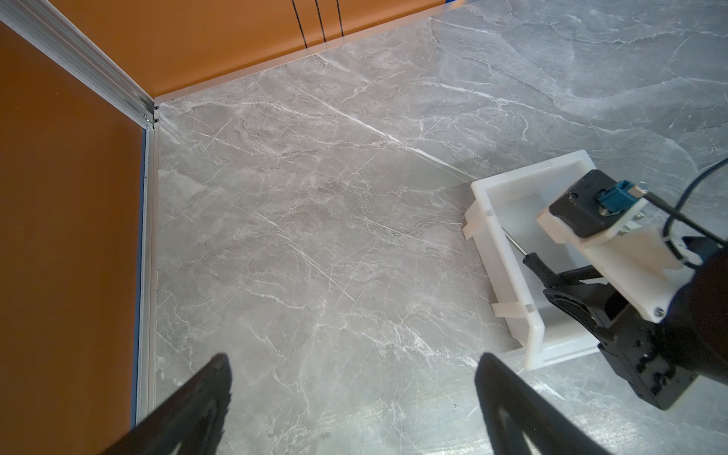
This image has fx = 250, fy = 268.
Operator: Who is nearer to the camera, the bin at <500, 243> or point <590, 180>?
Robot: Point <590, 180>
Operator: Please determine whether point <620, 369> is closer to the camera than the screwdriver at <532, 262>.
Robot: Yes
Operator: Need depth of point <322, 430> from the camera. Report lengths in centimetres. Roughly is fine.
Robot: Approx. 28 cm
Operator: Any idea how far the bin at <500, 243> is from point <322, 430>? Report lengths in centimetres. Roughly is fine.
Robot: Approx. 27 cm
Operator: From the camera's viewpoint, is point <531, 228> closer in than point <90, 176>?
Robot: Yes
